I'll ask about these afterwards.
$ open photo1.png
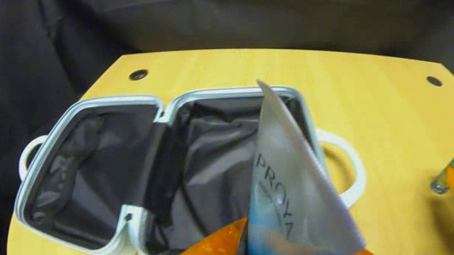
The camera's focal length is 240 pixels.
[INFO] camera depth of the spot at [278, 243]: 9.2 cm
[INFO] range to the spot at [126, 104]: 38.9 cm
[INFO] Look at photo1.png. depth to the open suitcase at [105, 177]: 29.9 cm
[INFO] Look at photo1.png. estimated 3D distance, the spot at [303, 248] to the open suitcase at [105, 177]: 30.3 cm
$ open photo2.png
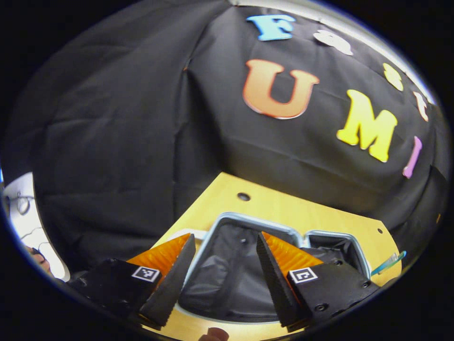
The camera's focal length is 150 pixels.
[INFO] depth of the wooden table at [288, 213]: 46.5 cm
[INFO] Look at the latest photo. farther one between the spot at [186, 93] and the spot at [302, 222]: the spot at [186, 93]
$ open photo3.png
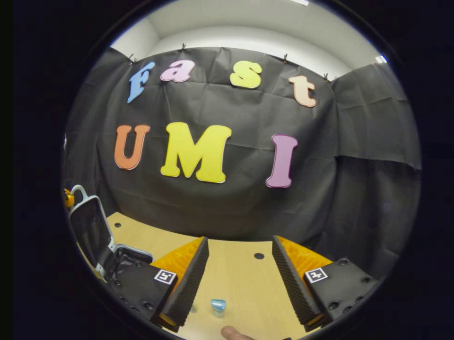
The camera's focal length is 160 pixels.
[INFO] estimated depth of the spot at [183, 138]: 75.2 cm
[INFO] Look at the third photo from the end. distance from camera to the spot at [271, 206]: 9.7 cm
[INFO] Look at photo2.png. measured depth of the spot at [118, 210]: 51.7 cm
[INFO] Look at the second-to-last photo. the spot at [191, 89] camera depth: 55.0 cm
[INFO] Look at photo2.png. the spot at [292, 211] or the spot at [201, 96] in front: the spot at [292, 211]
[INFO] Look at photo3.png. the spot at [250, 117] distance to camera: 77.4 cm
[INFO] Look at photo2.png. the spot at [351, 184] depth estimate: 50.9 cm
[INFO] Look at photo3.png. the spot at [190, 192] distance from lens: 76.4 cm
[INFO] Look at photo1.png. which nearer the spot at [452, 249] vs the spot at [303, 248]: the spot at [303, 248]
